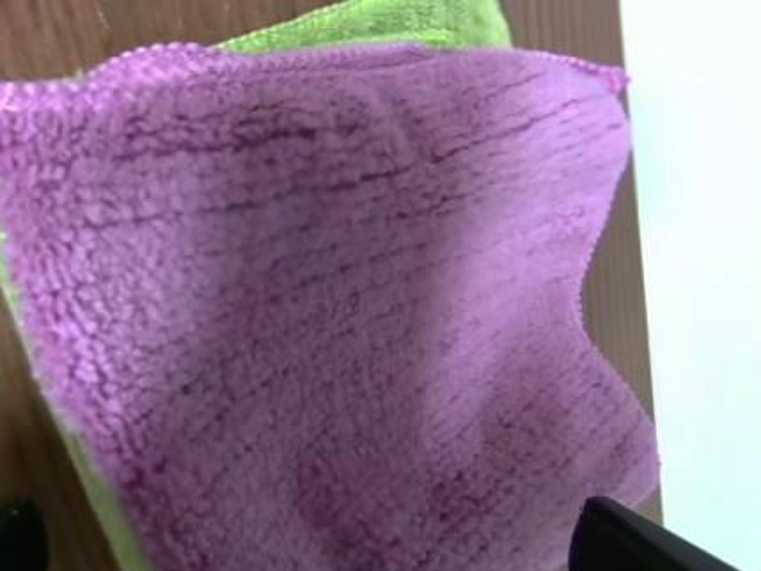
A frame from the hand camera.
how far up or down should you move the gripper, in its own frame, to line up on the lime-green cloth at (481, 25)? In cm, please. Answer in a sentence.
Offset is 7.6 centimetres up.

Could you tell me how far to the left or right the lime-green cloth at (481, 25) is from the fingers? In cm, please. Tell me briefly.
5.1 centimetres right, roughly.

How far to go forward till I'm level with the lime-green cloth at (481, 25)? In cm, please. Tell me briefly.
11.0 centimetres or so.

